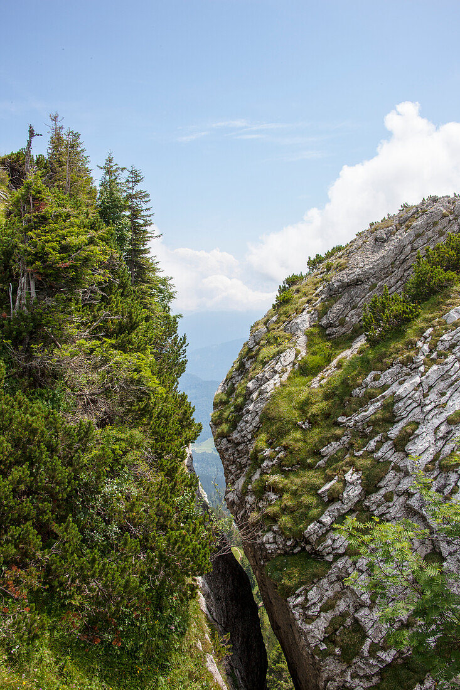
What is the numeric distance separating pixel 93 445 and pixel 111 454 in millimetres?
712

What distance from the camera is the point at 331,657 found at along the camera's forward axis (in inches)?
430

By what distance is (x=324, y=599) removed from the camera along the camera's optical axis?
11859 mm

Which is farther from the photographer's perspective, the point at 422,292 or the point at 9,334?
the point at 422,292

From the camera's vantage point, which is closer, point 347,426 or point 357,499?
point 357,499

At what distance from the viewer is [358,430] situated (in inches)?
589

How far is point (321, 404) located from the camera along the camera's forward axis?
17.5m

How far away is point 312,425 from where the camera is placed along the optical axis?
17.2m

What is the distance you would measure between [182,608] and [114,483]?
18.0 feet

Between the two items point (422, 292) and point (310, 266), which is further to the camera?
point (310, 266)

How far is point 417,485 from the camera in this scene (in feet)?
36.9

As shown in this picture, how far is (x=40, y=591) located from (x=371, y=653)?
33.4 ft

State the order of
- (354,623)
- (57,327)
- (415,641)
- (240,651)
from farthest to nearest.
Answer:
(240,651), (57,327), (354,623), (415,641)

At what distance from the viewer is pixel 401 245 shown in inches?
898

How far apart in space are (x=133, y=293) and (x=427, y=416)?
18.0 m

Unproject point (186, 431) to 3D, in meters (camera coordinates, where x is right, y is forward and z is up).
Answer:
(-2.41, 18.14, -4.76)

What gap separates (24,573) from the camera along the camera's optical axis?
8.73 meters

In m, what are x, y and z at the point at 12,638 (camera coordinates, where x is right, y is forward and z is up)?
(-5.33, 8.11, -7.20)

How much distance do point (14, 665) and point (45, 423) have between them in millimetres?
5968

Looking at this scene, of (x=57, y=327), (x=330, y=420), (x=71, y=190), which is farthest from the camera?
(x=71, y=190)

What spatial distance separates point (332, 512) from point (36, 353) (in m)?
13.2

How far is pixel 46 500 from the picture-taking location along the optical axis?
10031 millimetres

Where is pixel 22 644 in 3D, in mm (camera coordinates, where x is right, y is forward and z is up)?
(-5168, 8242, -7455)
